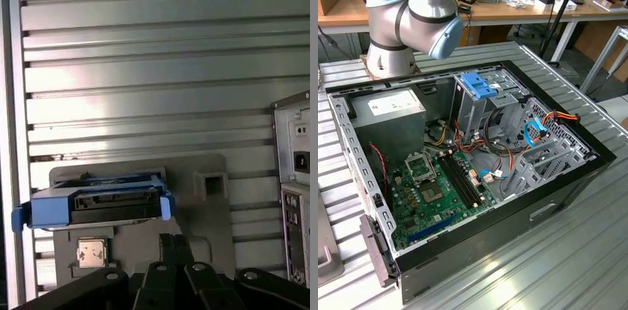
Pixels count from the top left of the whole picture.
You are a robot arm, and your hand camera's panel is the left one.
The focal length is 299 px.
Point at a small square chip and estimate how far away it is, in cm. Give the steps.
Position in the image: (91, 251)
Edges: (77, 253), (106, 253)
Apparent size = 106 − 77 = 29 px
Actual size ≈ 3.4 cm
Depth = focal length × actual size ÷ apparent size = 299 × 3.4 ÷ 29 = 35.1 cm
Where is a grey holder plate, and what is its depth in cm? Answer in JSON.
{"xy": [215, 213], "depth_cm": 37.0}
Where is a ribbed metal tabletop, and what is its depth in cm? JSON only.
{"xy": [177, 47], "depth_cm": 38.2}
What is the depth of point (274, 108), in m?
0.371
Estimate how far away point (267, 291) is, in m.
0.098
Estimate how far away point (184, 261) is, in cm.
12.4
